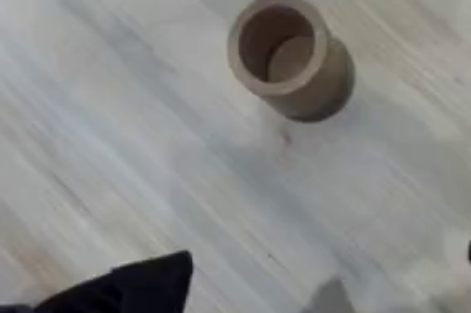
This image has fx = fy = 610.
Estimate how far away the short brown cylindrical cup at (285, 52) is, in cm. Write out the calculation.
Physical span ≈ 8.3 cm
Edges: (244, 11), (340, 107)
Span in pixels = √((340 − 244)² + (107 − 11)²) = 136 px
Distance from the camera = focal length × physical span / span in pixels = 610 × 8.3 / 136 = 37.2 cm
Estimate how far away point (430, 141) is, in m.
0.370
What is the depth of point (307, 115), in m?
0.373
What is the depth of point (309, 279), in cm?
37.7
